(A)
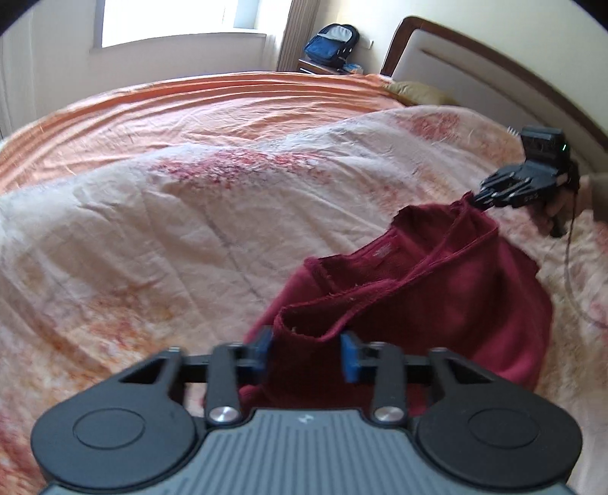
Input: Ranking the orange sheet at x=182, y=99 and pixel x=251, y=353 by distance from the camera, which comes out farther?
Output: the orange sheet at x=182, y=99
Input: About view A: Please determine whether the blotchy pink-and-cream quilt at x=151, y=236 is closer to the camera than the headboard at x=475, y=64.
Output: yes
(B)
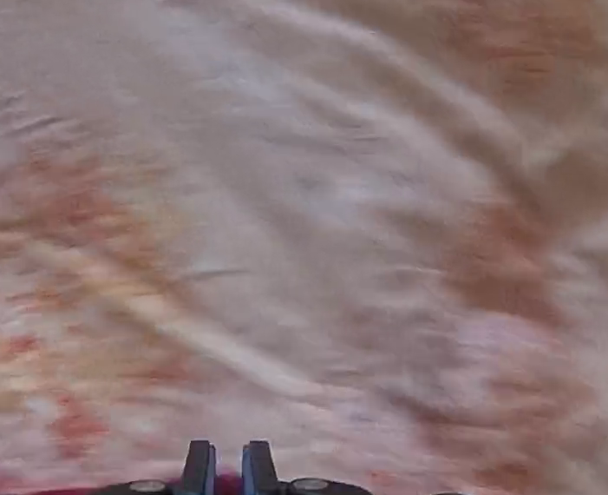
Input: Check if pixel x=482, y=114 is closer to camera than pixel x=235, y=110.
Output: no
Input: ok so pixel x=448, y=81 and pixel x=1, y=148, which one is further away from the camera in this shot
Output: pixel x=448, y=81
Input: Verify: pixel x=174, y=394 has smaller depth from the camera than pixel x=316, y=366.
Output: yes
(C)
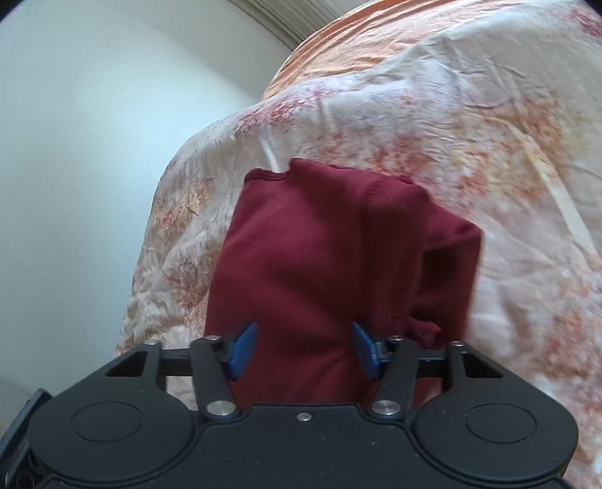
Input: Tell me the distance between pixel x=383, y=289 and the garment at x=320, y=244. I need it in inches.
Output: 2.3 inches
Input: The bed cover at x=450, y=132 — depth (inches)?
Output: 7.7 inches
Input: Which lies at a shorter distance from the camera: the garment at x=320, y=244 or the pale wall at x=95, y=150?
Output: the garment
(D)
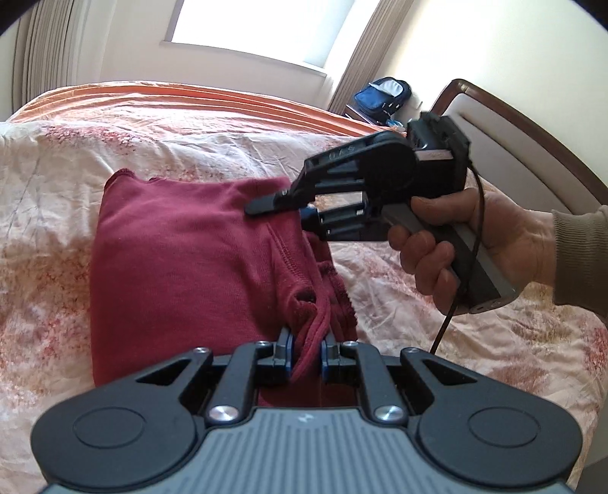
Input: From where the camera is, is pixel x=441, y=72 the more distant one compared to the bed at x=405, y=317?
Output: yes
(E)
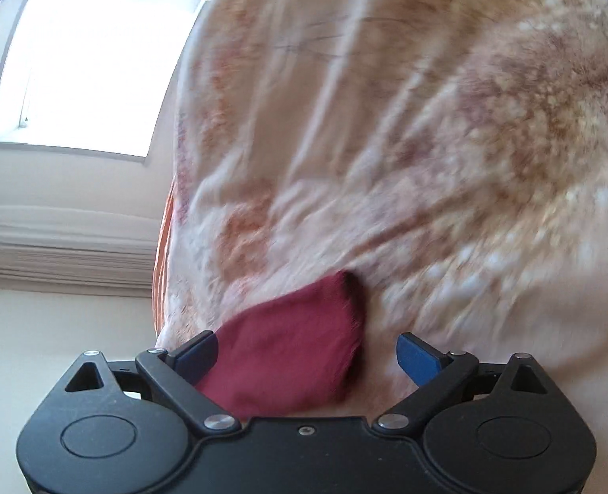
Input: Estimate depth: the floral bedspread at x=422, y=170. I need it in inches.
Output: 4.9 inches
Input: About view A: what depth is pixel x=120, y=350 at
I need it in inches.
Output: 5.8 inches
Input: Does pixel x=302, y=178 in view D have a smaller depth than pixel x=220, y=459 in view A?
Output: no
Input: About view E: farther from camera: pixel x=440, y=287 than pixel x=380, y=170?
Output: no
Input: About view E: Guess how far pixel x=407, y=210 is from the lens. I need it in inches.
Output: 5.2 inches
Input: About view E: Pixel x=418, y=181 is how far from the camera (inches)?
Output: 5.0 inches
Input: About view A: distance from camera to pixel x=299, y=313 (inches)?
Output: 6.4 inches
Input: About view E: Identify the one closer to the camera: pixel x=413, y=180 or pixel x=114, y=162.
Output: pixel x=413, y=180
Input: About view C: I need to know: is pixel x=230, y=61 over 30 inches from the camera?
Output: yes
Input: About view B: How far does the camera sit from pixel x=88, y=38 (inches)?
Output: 10.4 inches
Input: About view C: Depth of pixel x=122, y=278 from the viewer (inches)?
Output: 53.4 inches
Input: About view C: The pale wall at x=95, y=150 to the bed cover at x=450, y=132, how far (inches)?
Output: 67.9 inches
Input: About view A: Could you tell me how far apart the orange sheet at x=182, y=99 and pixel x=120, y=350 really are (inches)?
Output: 34.4 inches
